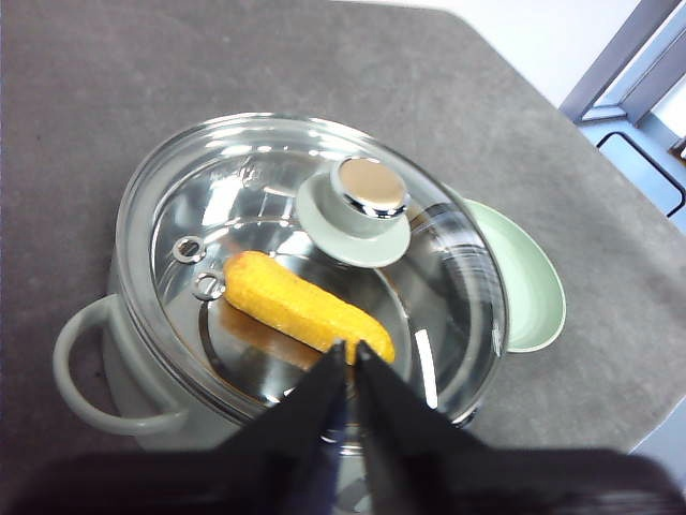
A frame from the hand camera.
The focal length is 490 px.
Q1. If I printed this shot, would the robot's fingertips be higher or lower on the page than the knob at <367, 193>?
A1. Lower.

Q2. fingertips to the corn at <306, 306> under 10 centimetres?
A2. No.

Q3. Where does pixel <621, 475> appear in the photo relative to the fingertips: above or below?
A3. Below.

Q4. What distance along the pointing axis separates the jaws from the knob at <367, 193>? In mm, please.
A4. 142 millimetres.

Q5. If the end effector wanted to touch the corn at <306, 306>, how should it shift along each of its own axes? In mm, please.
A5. Left: 31 millimetres, down: 74 millimetres, forward: 190 millimetres.

